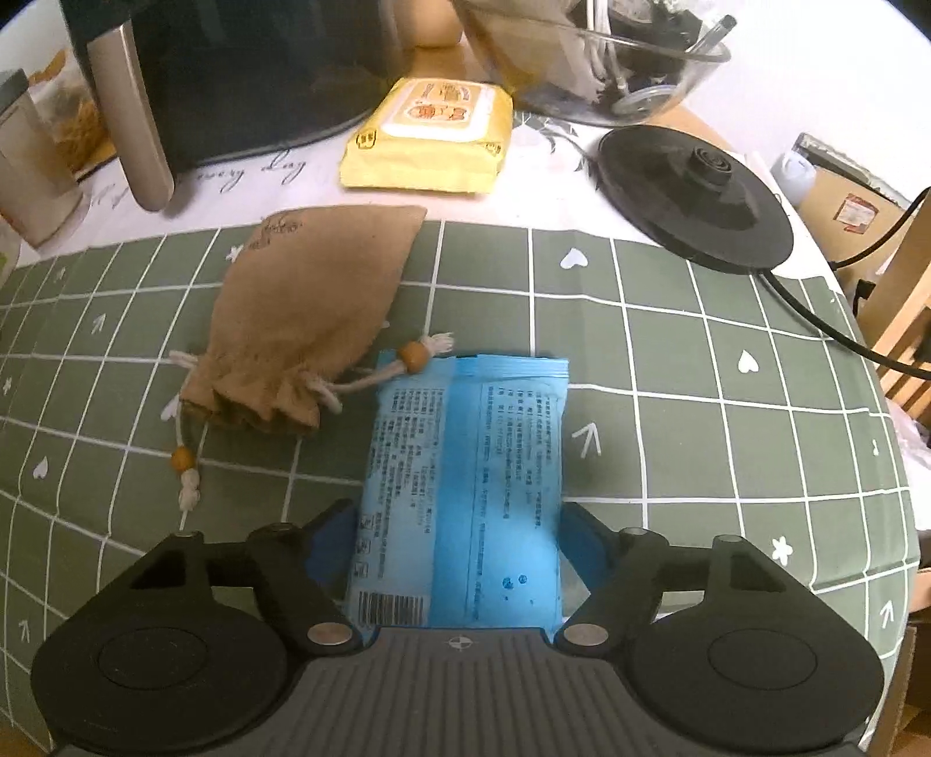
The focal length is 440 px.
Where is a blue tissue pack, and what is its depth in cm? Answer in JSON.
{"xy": [457, 545], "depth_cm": 12.7}
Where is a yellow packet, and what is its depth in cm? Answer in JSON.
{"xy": [441, 135], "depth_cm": 21.0}
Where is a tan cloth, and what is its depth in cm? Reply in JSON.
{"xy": [305, 298], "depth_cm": 18.0}
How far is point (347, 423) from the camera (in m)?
0.177
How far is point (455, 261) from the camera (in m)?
0.214
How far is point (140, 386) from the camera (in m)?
0.184
